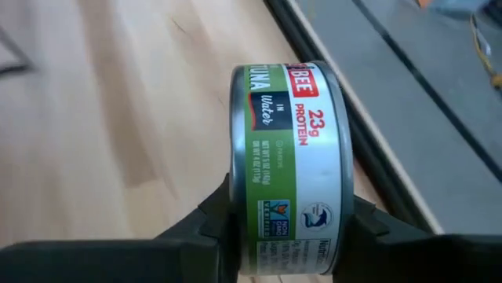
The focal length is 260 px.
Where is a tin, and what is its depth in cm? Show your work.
Pixel: (292, 181)
Edge pixels: (230, 169), (352, 166)
Span in pixels = sqrt((352 - 230)^2 + (169 - 166)^2) = 122 px
Physical span: about 3.5 cm
Distance from the camera = focal length * physical span / span in pixels = 260 * 3.5 / 122 = 7.5 cm
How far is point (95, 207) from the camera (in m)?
0.210
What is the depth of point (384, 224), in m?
0.065
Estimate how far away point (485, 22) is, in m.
1.907
